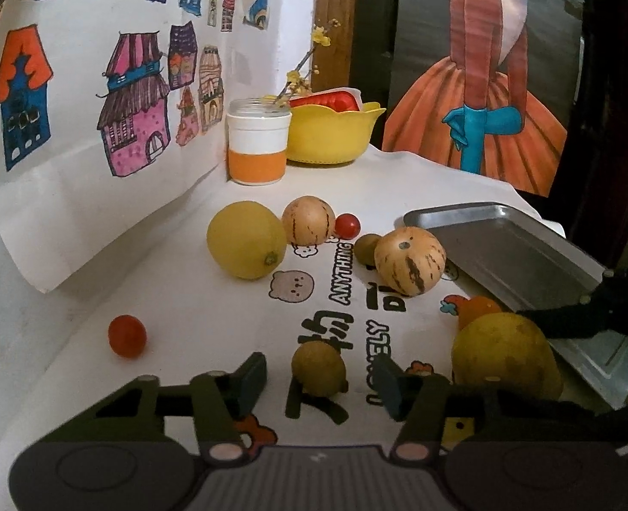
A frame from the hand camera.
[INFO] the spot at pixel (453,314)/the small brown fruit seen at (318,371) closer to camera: The small brown fruit seen at (318,371)
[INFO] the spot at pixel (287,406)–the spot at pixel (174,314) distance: 10 centimeters
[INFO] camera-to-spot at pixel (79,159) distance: 16 centimeters
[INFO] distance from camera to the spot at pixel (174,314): 19 centimeters
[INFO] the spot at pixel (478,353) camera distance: 13 centimeters
